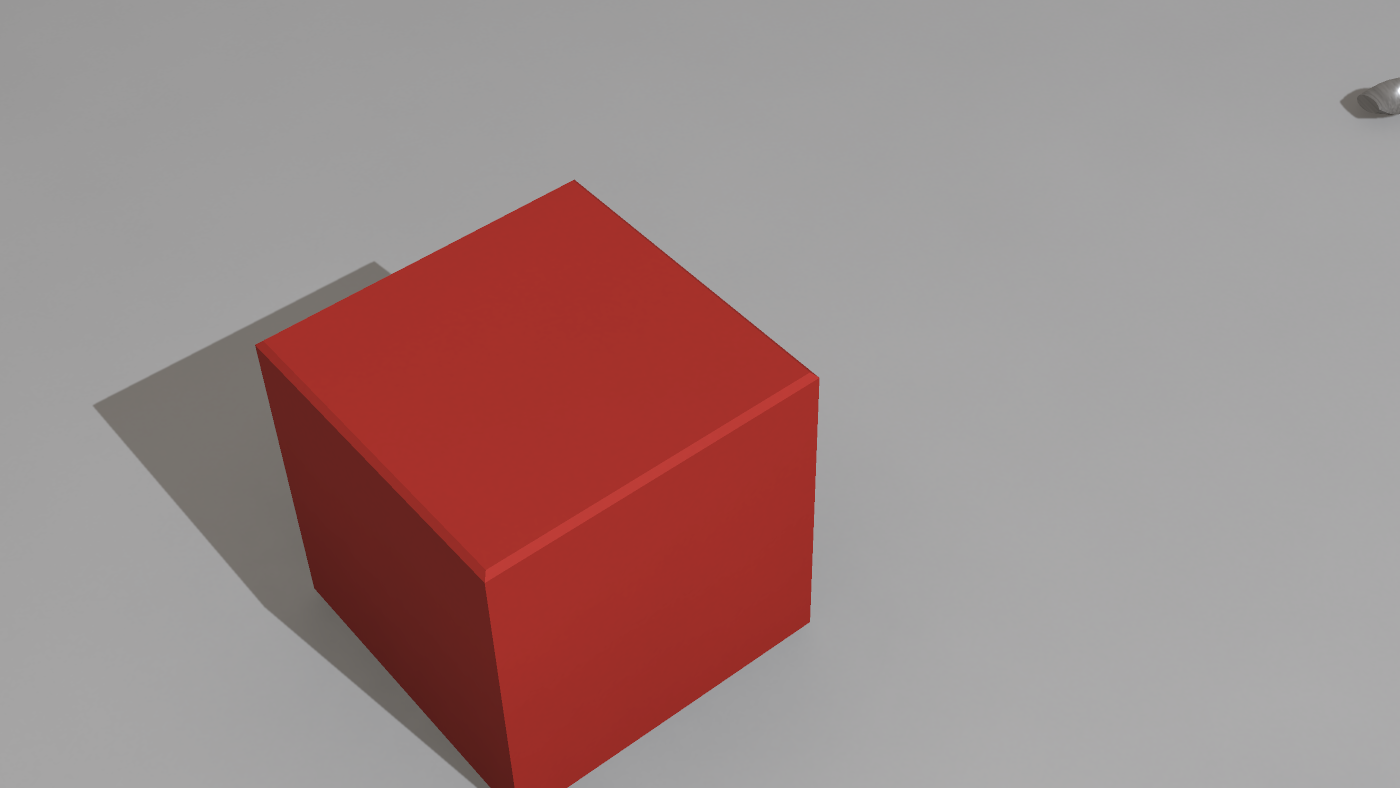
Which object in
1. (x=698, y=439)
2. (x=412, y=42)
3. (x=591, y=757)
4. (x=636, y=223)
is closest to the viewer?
(x=698, y=439)

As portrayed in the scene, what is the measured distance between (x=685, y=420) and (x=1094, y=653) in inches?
3.03

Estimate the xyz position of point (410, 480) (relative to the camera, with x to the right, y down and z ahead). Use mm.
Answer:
(-35, 10, 239)

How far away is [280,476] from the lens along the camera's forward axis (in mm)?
310

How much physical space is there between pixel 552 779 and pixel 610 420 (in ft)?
0.17

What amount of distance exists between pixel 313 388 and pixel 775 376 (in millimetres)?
58

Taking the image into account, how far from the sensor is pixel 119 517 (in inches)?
11.99

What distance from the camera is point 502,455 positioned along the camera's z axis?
0.24 m

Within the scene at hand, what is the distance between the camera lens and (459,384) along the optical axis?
251 millimetres

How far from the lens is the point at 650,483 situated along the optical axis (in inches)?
9.45

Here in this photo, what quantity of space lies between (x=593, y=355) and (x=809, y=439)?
0.03m

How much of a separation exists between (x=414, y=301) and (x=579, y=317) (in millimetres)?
22

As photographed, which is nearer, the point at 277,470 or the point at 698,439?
the point at 698,439

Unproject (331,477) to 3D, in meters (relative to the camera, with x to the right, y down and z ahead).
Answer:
(-0.048, 0.011, 0.258)

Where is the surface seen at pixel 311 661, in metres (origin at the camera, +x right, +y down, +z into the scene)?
(-0.056, 0.038, 0.285)

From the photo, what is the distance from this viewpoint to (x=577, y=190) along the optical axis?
277mm

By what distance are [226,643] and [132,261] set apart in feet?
0.29

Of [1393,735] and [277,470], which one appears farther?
[277,470]

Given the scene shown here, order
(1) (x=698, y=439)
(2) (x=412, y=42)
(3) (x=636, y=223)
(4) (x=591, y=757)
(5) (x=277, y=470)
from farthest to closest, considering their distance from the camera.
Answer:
1. (2) (x=412, y=42)
2. (3) (x=636, y=223)
3. (5) (x=277, y=470)
4. (4) (x=591, y=757)
5. (1) (x=698, y=439)

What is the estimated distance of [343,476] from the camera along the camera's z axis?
254mm

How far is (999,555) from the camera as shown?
0.30m

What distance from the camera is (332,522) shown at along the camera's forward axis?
26.8 centimetres
